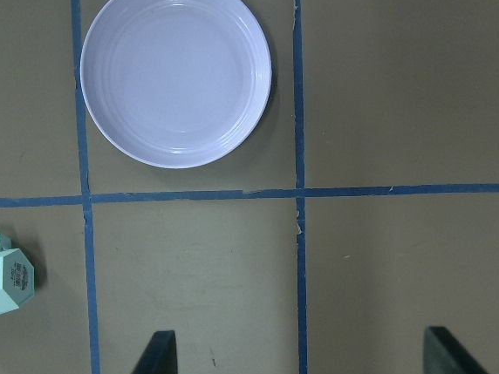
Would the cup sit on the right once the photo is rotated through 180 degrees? yes
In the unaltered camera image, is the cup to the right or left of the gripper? left
